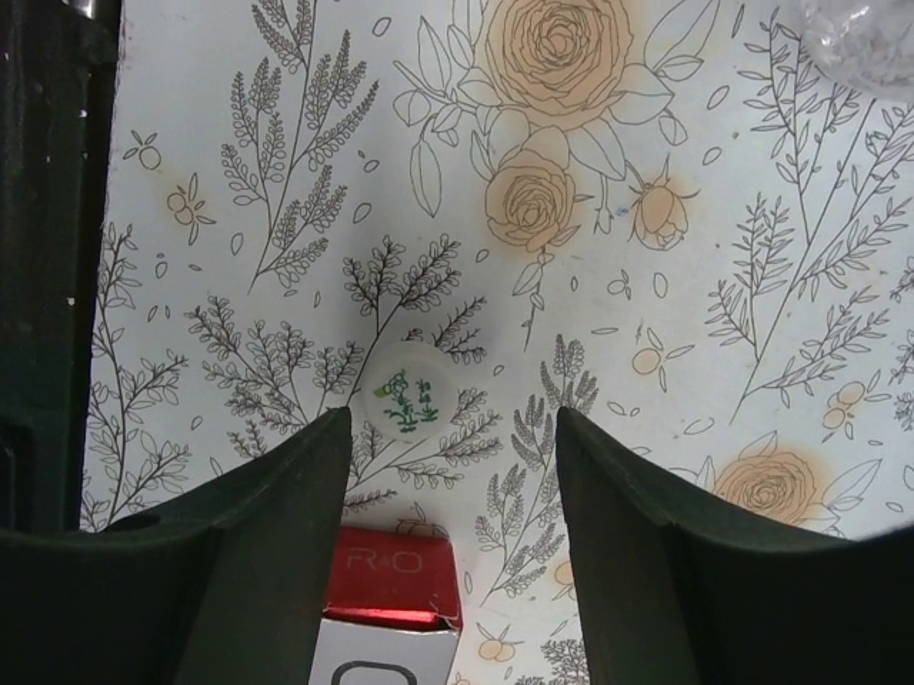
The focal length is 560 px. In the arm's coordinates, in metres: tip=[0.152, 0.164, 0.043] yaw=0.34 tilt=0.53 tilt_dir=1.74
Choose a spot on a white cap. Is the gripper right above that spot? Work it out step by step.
White cap: at (410, 391)
Spot straight below the gripper: (444, 374)
Gap right in the image ~ -0.011 m
Gap up in the image ~ -0.006 m
Image right, in the arm's axes = (cos(yaw), sin(yaw)) = (cos(0.34), sin(0.34)) = (0.943, 0.333)
Image up, in the arm's axes = (-sin(yaw), cos(yaw)) = (-0.333, 0.943)
Move = gap right * image right + gap up * image up = -0.011 * (0.943, 0.333) + (-0.006) * (-0.333, 0.943) = (-0.008, -0.009) m
New position = tip + move = (0.152, 0.164) + (-0.008, -0.009) = (0.144, 0.155) m
Length of the move = sqrt((-0.008)**2 + (-0.009)**2) = 0.012 m
Lined up (within 0.02 m)? 0.012 < 0.02, so yes
